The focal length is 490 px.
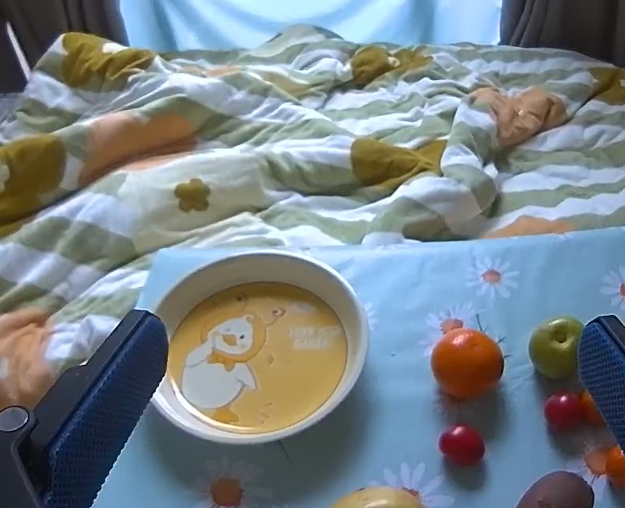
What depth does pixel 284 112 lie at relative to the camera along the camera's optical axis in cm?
102.3

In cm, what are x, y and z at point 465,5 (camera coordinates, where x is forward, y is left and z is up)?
(143.1, -50.3, 82.7)

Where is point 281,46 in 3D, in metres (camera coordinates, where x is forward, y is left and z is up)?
(1.293, 0.098, 0.578)

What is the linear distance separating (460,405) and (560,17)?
4.593 ft

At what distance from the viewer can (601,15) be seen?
1226mm

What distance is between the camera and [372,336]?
436 millimetres

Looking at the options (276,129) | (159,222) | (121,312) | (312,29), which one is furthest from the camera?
(312,29)

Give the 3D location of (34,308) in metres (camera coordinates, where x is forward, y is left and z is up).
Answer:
(0.742, 0.476, -0.109)

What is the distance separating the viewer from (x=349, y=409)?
1.269 ft

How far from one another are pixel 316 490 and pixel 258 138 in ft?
2.576

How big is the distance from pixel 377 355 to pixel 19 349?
597mm

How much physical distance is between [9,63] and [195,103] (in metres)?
0.937

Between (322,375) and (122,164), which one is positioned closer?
(322,375)

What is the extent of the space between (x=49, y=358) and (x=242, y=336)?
418mm

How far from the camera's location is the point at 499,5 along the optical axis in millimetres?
1419

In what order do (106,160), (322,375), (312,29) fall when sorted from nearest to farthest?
(322,375) < (106,160) < (312,29)

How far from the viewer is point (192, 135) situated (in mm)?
994

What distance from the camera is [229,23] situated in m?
1.513

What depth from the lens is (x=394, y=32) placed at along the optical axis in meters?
1.506

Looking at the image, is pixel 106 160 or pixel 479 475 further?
pixel 106 160

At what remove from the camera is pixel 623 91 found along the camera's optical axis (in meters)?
1.009

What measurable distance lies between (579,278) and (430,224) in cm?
28.6

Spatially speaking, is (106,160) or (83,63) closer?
(106,160)
